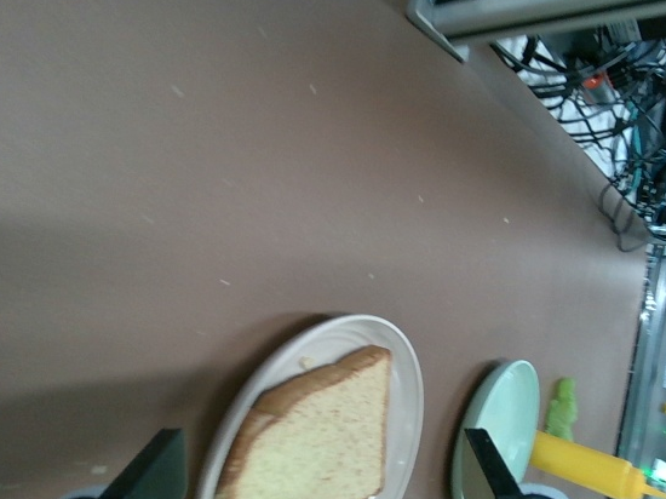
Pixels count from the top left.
The point at column 489, row 97 to the point at column 171, row 44, how far? A rough figure will do. Answer in a sentence. Measured in 3D, the distance from the point at column 489, row 97 to the point at column 171, row 44 is 0.33 m.
which one is more distant the point at column 262, row 409 or the point at column 489, row 97
Answer in a sentence. Measured from the camera, the farther of the point at column 262, row 409 and the point at column 489, row 97 is the point at column 489, row 97.
Determine whether the point at column 50, row 388 is positioned at a distance of less than 0.1 m from the camera. (Y/N) N
